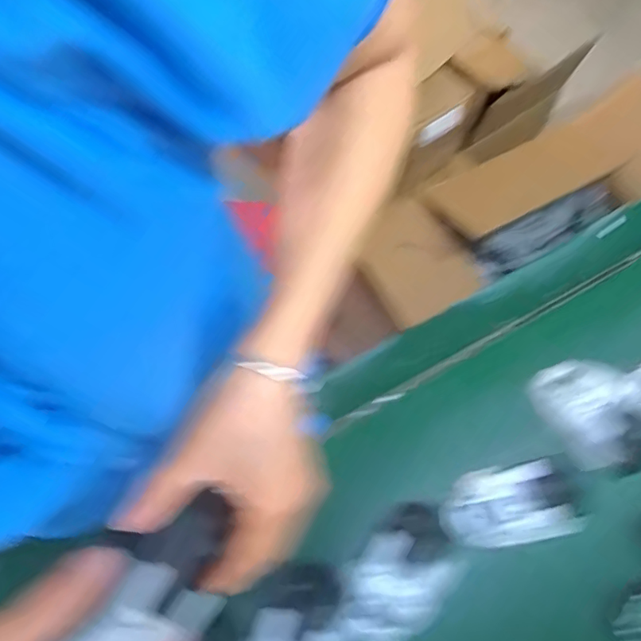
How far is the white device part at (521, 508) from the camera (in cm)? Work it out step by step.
Endpoints: (439, 517), (578, 492)
True span ~ 12.3 cm
Span in the image = sqrt((578 - 439)**2 + (517 - 492)**2) = 141 px
Focal length ~ 530 px
Depth = focal length * true span / span in the image = 530 * 12.3 / 141 = 46.2 cm
